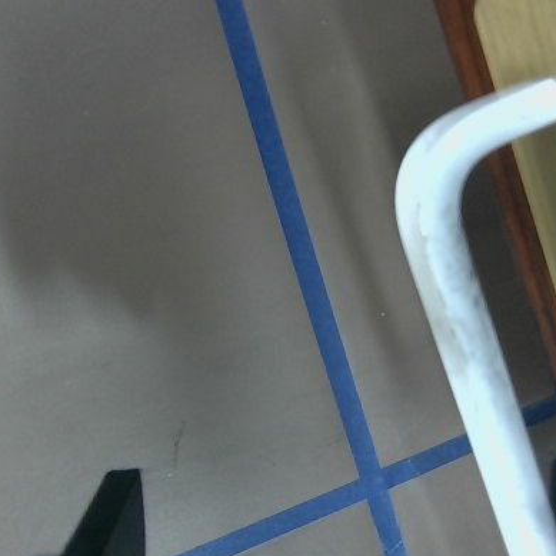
> What planar nudge makes the fingers point straight at the whitish handle at x=455, y=313? Answer in meters. Format: JSON Count right and down as positive.
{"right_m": 0.017, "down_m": -0.050}
